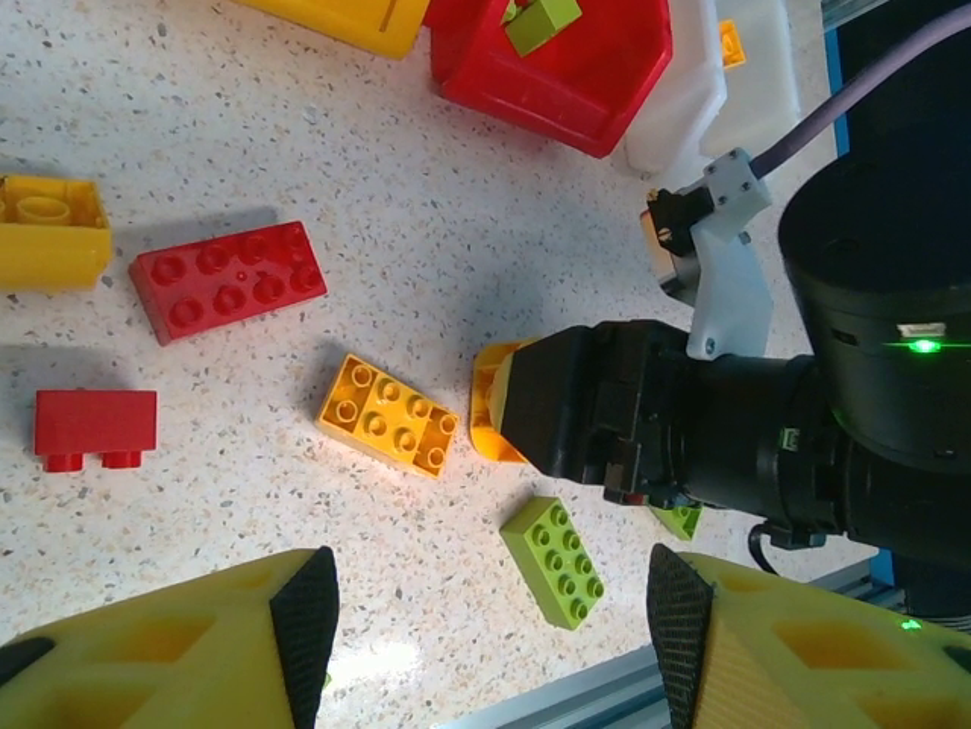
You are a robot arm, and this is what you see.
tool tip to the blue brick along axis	Not in the image.
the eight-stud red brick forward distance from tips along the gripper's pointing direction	141 mm.
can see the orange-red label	NO.
